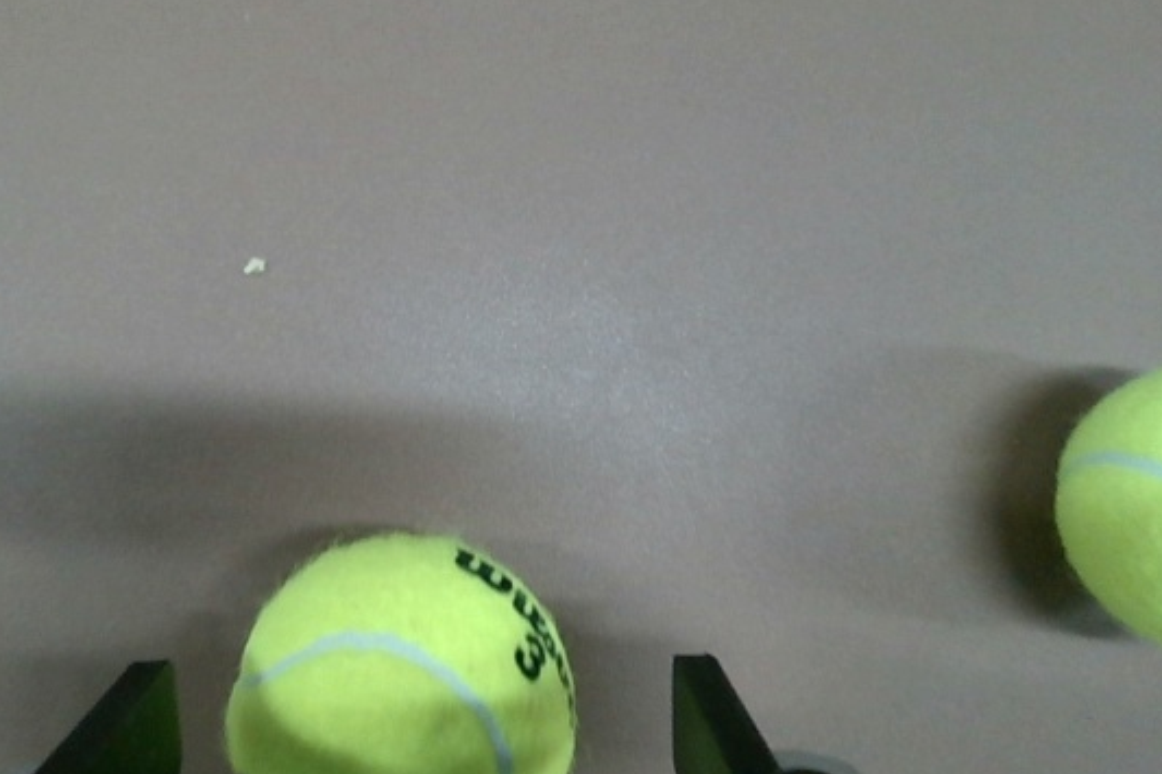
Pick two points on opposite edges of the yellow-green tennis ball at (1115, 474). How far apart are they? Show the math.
True span ≈ 4.9 cm
Endpoints: (1115, 391), (1115, 615)
Span in the image = 615 − 391 = 224 px
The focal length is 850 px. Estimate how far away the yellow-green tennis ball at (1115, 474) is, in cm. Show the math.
Distance = focal length × true span / span in the image = 850 × 4.9 / 224 = 18.6 cm
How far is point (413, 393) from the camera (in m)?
0.20
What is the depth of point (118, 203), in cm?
20.0
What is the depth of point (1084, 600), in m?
0.21
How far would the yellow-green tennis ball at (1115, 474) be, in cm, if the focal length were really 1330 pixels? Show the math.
Distance = focal length × true span / span in the image = 1330 × 4.9 / 224 = 29.1 cm
